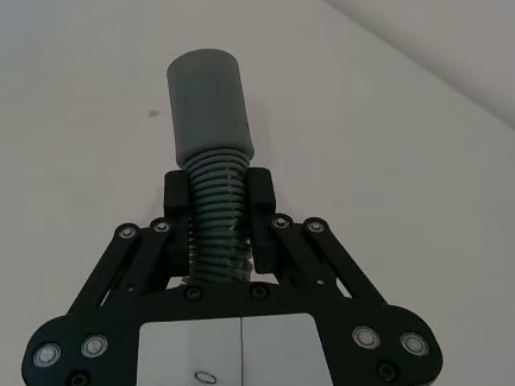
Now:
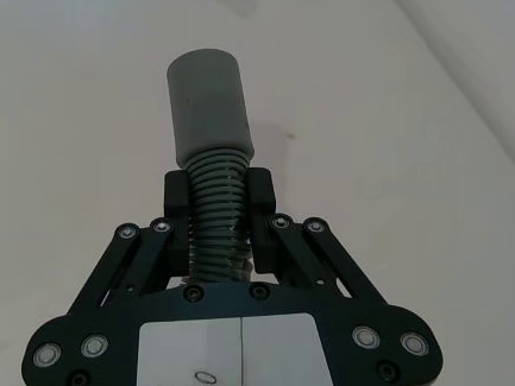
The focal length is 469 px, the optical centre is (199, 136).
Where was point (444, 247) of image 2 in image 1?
[344, 164]
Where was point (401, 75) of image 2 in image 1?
[242, 1]
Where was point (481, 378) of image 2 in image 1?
[423, 283]
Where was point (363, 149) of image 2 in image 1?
hidden
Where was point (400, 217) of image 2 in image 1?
[289, 152]
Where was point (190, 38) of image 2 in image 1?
[0, 52]
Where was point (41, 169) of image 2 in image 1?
out of view
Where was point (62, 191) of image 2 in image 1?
out of view
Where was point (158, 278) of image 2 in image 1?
on the gripper
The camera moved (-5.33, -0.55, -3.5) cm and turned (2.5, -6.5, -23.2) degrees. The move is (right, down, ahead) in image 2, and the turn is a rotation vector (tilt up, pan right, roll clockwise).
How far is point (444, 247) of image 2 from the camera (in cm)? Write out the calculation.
Match in image 1: (344, 164)
Lens distortion: small
With the camera's turn undone = (344, 164) rotated by (-2.5, 6.5, 23.2) degrees = (376, 254)
Shift in x = 376 - 444 = -68 px
Pixels from centre = 376 - 199 = 177 px
Depth = (focal length · move right - pixels from centre · move ahead) / shift = (469 · (-5.33) - 177 · (-3.5)) / (-68) = (-2499.77 - (-619.5)) / (-68) = -1880.27 / (-68) = 27.7 cm
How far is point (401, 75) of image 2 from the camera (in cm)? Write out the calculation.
Match in image 1: (242, 1)
Lens distortion: small
With the camera's turn undone = (242, 1) rotated by (-2.5, 6.5, 23.2) degrees = (341, 58)
Shift in x = 341 - 401 = -60 px
Pixels from centre = 341 - 199 = 142 px
Depth = (focal length · move right - pixels from centre · move ahead) / shift = (469 · (-5.33) - 142 · (-3.5)) / (-60) = (-2499.77 - (-497)) / (-60) = -2002.77 / (-60) = 33.4 cm
